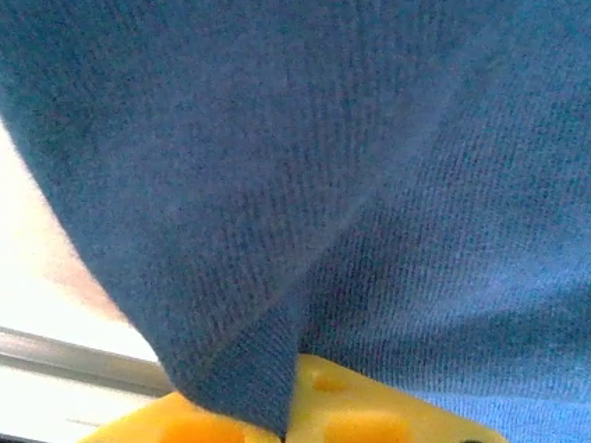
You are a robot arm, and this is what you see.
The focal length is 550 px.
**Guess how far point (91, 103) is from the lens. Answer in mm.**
64 millimeters

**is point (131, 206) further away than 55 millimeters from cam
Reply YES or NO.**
YES

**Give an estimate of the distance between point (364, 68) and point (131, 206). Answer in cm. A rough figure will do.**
3 centimeters

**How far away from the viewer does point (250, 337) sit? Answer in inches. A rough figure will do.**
3 inches

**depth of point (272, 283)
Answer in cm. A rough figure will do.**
8 centimeters

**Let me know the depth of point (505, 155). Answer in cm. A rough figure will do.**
8 centimeters

